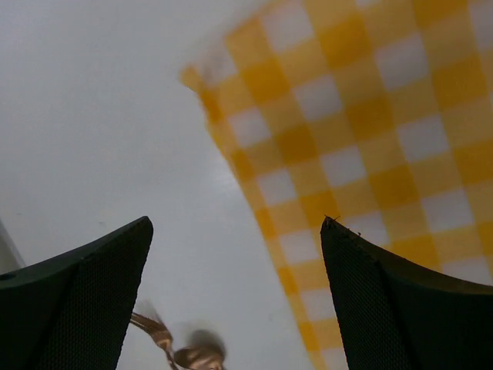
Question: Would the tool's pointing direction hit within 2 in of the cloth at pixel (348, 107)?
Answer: No

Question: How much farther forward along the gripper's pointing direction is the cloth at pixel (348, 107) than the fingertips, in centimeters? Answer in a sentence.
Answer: The gripper's remaining advance to be level with the cloth at pixel (348, 107) is 8.8 cm.

